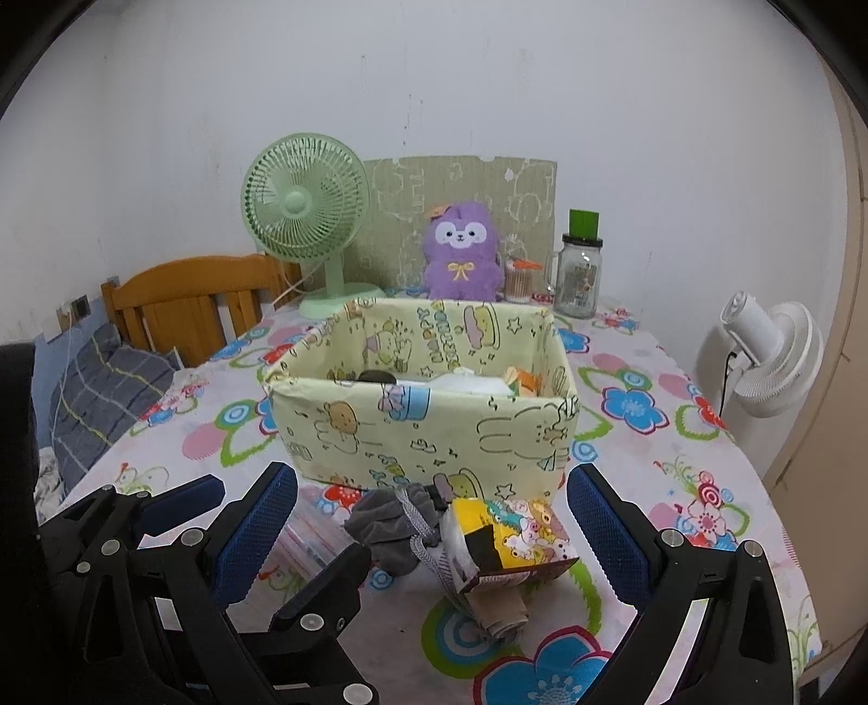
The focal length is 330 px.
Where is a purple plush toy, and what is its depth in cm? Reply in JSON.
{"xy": [461, 255], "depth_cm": 53.7}
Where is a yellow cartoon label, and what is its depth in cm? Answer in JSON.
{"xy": [504, 542], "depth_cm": 15.4}
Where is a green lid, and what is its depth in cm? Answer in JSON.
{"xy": [584, 224], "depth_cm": 46.2}
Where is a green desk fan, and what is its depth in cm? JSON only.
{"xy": [302, 218], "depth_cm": 43.4}
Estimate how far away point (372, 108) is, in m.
0.514
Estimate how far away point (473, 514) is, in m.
0.162
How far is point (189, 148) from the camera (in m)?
0.559
